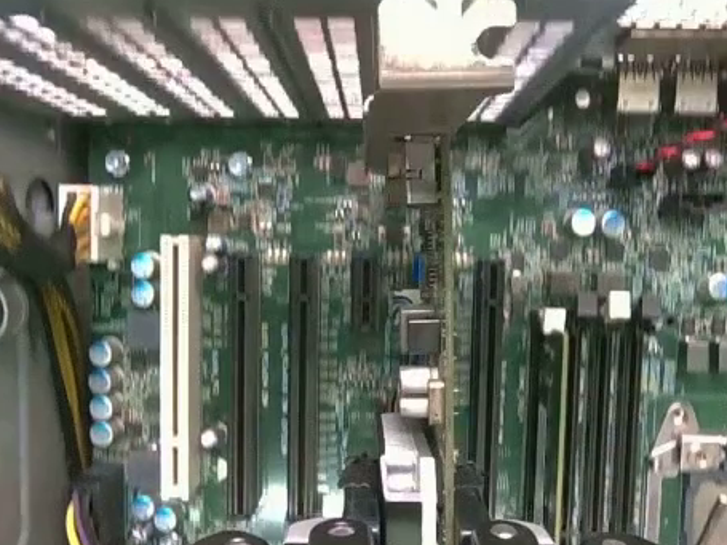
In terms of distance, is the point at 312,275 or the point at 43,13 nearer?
the point at 43,13

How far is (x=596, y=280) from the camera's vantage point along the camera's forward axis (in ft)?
0.692

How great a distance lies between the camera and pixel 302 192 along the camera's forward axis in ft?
0.705

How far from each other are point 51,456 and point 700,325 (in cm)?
22.3

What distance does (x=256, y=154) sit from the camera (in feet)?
0.706

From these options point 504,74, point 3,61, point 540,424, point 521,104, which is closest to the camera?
point 504,74

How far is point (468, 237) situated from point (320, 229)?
0.165 ft

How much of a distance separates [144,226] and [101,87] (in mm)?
58

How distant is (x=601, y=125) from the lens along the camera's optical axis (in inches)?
8.30

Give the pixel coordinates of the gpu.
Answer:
[414, 365]

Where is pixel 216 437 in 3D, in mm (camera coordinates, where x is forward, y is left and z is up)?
(209, 49, -55)

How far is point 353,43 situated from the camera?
13.3 cm

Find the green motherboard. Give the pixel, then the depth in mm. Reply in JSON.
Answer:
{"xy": [296, 221], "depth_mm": 215}

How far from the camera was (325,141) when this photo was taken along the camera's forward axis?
214mm

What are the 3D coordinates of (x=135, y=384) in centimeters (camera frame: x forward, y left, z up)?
(21.7, 7.9, -3.9)

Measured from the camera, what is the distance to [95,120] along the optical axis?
0.211 metres

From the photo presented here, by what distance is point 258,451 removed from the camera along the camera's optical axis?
8.51 inches

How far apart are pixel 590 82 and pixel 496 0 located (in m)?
0.110
